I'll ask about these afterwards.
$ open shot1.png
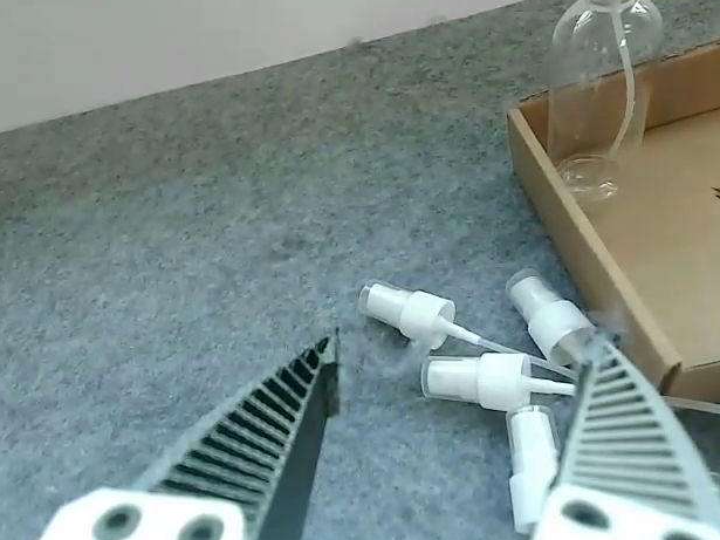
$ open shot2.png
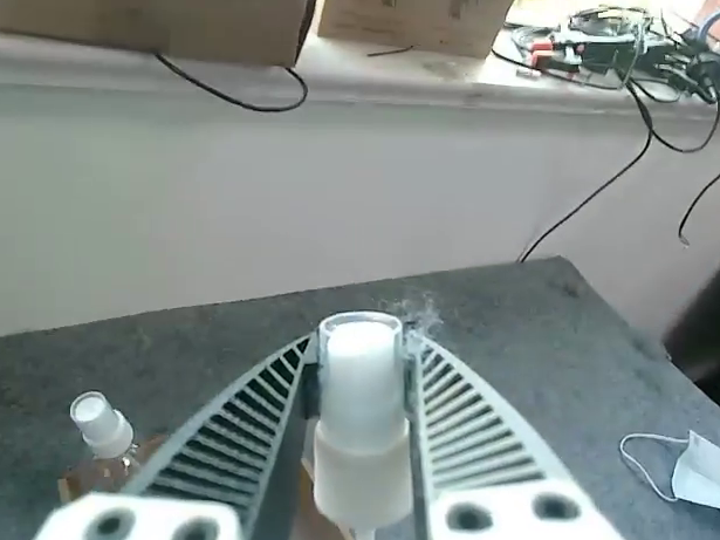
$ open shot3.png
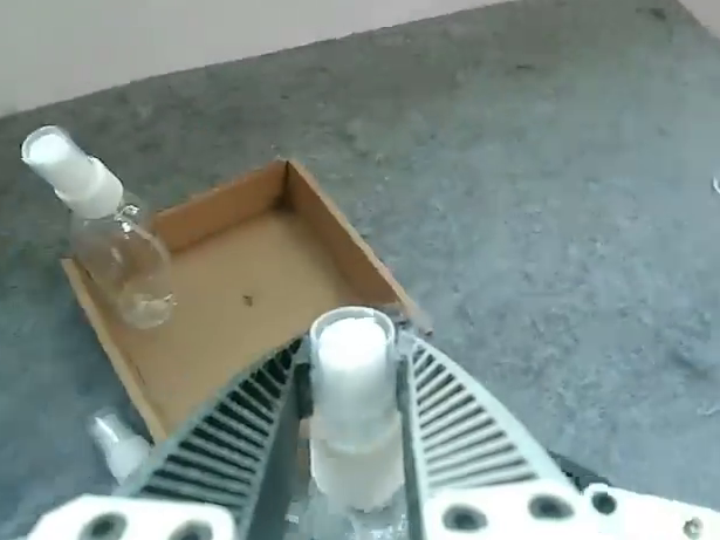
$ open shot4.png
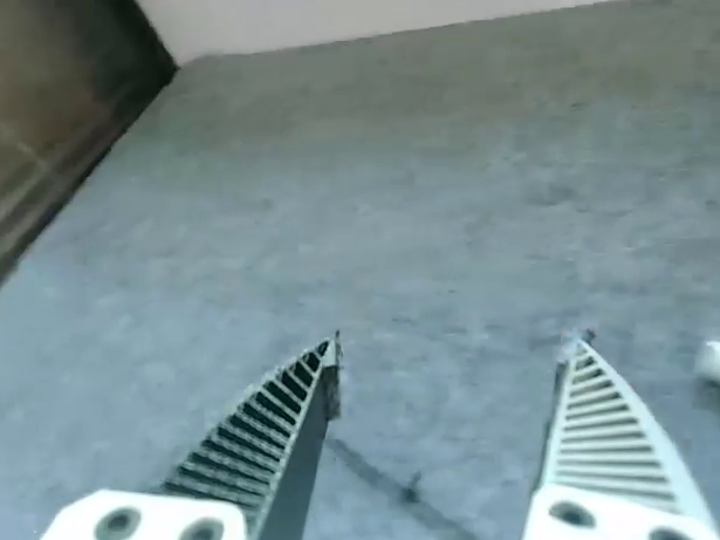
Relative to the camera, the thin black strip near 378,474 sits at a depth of 9.0 inches.
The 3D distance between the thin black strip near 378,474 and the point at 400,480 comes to 0.4 inches.
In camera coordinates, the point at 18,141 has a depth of 18.7 inches.
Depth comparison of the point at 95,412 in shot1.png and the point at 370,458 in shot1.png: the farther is the point at 95,412 in shot1.png.
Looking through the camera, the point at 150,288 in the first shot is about 12.2 inches away.
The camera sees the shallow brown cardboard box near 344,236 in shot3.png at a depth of 13.3 inches.
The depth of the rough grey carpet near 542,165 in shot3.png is 16.2 inches.
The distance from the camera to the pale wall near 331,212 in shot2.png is 21.0 inches.
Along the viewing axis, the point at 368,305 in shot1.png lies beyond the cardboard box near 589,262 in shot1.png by 1.4 inches.
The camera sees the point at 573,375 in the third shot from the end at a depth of 23.3 inches.
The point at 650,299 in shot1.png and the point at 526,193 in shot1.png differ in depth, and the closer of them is the point at 650,299 in shot1.png.
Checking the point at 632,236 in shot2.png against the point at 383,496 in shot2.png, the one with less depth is the point at 383,496 in shot2.png.
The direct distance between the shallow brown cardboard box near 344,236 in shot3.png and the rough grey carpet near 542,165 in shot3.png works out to 7.0 inches.
